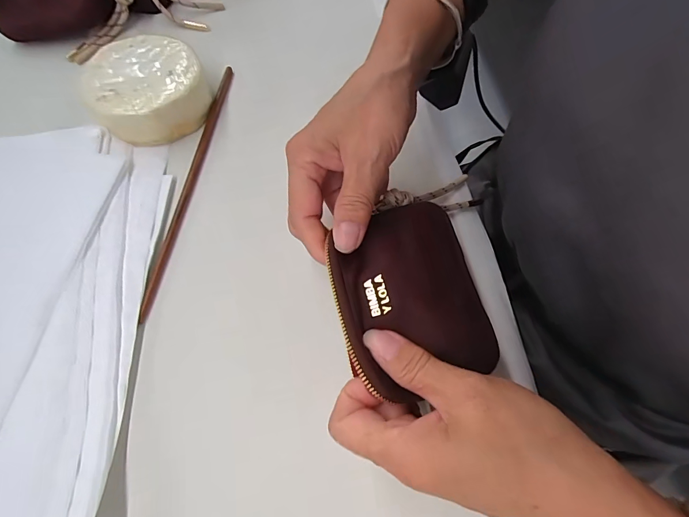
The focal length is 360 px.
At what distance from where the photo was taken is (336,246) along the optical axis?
206 mm

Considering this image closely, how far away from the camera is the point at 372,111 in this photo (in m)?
0.195

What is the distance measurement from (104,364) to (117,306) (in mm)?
38

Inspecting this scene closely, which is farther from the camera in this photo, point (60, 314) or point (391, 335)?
point (60, 314)

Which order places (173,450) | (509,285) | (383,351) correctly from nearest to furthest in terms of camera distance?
1. (383,351)
2. (173,450)
3. (509,285)

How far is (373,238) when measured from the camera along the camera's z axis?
21.0cm

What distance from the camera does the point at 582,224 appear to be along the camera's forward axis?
156 millimetres

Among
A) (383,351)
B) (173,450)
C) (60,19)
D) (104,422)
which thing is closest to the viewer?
(383,351)

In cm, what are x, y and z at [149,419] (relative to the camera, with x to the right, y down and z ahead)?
(-12.8, 10.6, 23.7)

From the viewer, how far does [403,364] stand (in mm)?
177

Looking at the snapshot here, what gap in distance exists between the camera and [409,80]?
0.206 m

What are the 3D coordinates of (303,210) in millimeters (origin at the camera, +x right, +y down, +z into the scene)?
(-24, -28, 209)

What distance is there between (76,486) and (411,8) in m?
0.341

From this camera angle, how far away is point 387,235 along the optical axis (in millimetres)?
209

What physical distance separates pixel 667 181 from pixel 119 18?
1.522 feet

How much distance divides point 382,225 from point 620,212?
0.370 ft

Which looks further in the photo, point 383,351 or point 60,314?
point 60,314

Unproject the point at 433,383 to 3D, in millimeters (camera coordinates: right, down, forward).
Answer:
(41, 57, 165)

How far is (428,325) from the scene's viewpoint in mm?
191

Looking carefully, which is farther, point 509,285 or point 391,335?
point 509,285

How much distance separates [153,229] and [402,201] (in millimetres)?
185

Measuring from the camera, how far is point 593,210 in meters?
0.149

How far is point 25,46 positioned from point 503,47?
1.490 ft
